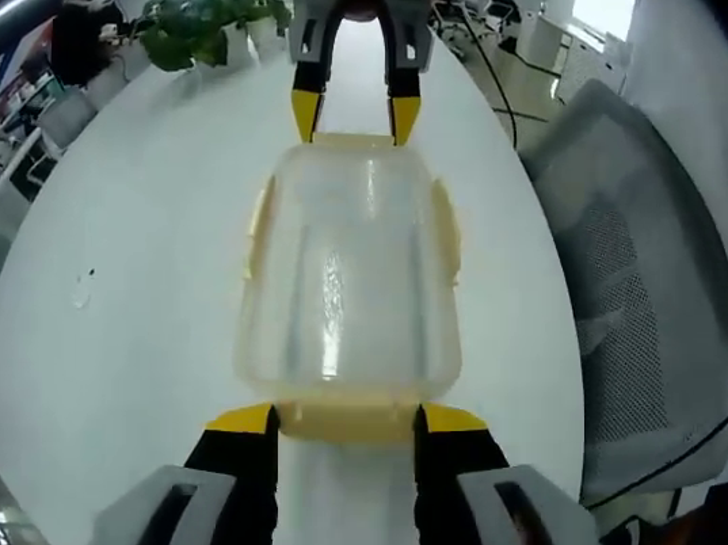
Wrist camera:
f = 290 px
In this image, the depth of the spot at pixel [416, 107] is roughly 18.0 centimetres.
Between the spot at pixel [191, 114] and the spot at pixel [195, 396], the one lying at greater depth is the spot at pixel [191, 114].
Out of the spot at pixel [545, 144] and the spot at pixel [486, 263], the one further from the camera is the spot at pixel [545, 144].
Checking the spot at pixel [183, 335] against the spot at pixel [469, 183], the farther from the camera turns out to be the spot at pixel [469, 183].
